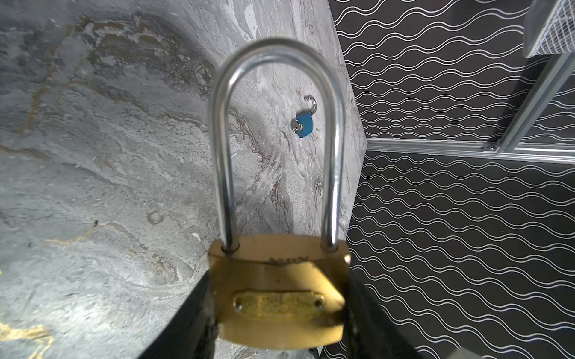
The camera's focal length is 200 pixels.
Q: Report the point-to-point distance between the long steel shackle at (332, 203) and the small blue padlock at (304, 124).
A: 29.7 cm
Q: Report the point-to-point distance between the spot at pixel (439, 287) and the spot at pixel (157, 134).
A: 75.8 cm
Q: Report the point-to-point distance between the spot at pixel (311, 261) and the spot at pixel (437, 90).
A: 67.3 cm
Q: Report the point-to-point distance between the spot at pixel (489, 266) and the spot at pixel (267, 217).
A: 63.9 cm
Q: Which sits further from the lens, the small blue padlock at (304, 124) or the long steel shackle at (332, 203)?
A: the small blue padlock
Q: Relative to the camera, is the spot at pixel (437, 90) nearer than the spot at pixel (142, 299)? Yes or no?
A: no
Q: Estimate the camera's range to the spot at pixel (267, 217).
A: 31.8 cm
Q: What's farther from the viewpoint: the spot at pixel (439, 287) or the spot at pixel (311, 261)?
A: the spot at pixel (439, 287)
